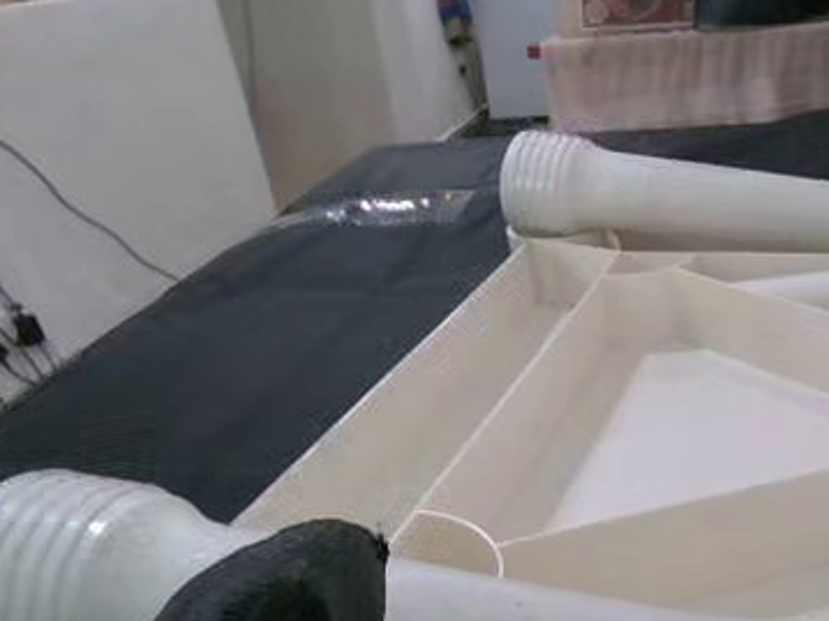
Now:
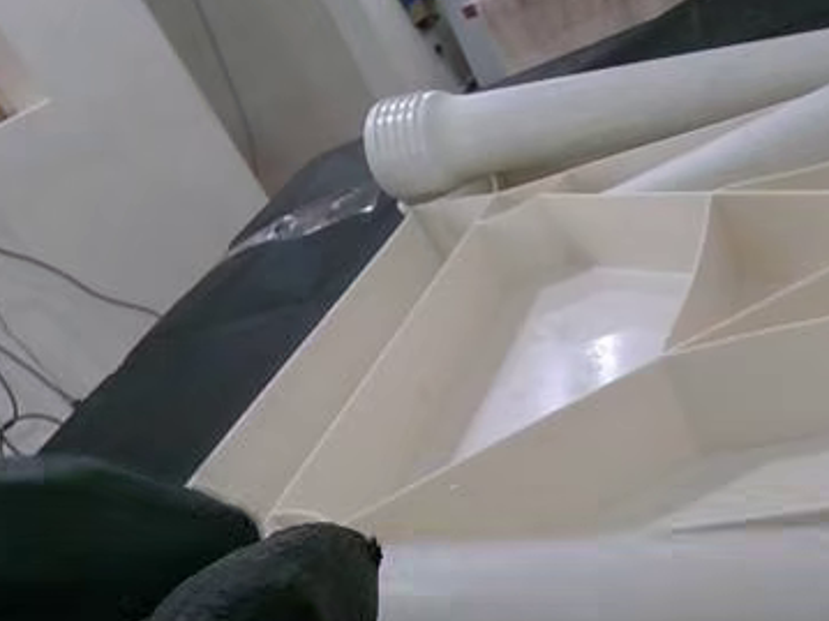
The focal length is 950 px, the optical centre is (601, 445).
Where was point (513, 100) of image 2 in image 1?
[652, 171]
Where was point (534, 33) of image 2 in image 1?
[587, 91]
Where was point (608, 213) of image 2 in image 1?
[735, 306]
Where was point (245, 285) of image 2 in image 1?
[304, 255]
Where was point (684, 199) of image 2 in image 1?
[828, 319]
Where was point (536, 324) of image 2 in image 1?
[647, 389]
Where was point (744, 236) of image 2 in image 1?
out of view
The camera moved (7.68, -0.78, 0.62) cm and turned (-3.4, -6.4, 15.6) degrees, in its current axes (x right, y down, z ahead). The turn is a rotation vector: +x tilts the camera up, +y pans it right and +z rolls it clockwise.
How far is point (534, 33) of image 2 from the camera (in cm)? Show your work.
Same point in image 1: (587, 91)
Lens distortion: small
Corrected for the turn = (587, 91) rotated by (3.4, 6.4, -15.6) degrees = (588, 29)
Disparity in x = 588 − 534 = 54 px
Pixels from centre = 588 − 601 = -13 px
Depth = (focal length × move right − pixels from centre × move ahead) / disparity = (950 × 7.68 − (-13) × 0.62) / 54 = (7296 − (-8.06)) / 54 = 7304.06 / 54 = 135.3 cm
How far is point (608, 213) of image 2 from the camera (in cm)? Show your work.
Same point in image 1: (735, 306)
Lens distortion: small
Corrected for the turn = (735, 306) rotated by (3.4, 6.4, -15.6) degrees = (794, 198)
Disparity in x = 794 − 608 = 186 px
Pixels from centre = 794 − 601 = 193 px
Depth = (focal length × move right − pixels from centre × move ahead) / disparity = (950 × 7.68 − 193 × 0.62) / 186 = (7296 − 119.66) / 186 = 7176.34 / 186 = 38.6 cm
